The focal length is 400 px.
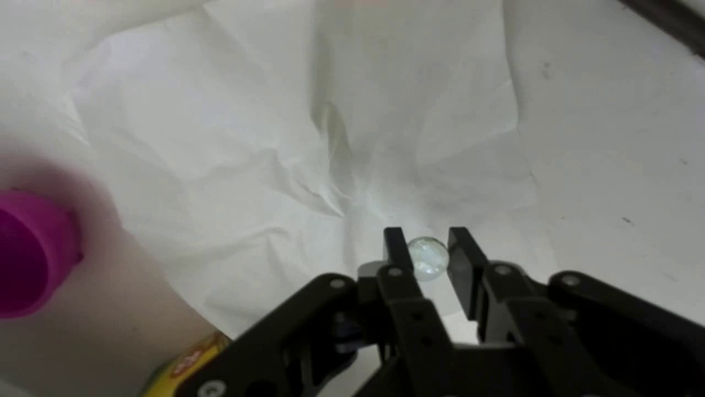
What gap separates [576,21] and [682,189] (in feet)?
0.341

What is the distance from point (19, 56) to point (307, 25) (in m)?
0.133

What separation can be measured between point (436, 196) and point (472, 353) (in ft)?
0.390

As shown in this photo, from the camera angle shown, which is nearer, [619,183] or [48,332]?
[619,183]

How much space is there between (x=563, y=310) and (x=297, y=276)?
0.131 meters

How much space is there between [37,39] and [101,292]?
12.9 cm

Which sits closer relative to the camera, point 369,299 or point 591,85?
point 369,299

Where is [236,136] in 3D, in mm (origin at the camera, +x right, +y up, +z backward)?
(-57, 31, -194)

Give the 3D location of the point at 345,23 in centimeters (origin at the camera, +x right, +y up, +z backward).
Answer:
(-0.4, 7.4, -16.8)

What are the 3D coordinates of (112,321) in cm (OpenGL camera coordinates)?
(-13.7, -6.8, -22.8)

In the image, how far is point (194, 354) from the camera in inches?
8.32

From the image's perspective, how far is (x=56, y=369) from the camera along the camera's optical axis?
237 mm

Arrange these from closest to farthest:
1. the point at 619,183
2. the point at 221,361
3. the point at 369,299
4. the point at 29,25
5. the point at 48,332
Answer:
the point at 221,361 < the point at 369,299 < the point at 29,25 < the point at 619,183 < the point at 48,332

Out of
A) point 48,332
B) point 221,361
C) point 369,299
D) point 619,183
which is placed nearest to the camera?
point 221,361

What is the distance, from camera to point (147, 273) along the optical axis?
0.715 ft

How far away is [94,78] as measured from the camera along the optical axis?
185 mm

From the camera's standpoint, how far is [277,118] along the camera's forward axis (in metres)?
0.191

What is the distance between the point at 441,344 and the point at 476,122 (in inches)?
5.19

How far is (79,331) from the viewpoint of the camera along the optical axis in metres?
0.229

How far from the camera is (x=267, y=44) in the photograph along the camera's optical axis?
179mm

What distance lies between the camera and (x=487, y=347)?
0.097 m

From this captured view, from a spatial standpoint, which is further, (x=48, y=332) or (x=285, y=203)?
(x=48, y=332)

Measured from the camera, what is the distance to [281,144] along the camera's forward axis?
0.638 ft
